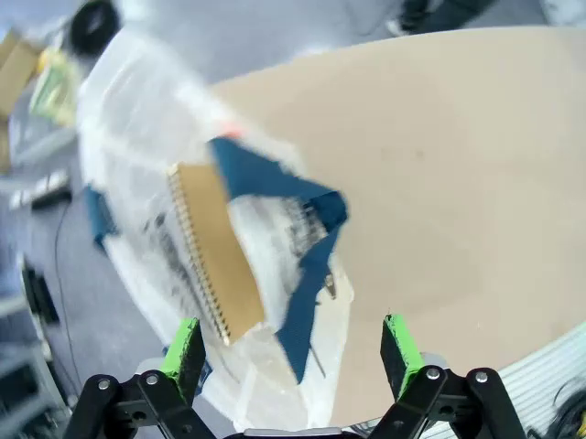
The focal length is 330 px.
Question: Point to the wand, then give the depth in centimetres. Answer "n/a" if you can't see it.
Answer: n/a

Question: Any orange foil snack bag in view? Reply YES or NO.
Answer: NO

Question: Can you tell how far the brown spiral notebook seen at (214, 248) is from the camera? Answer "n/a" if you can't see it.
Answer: 37.6 centimeters

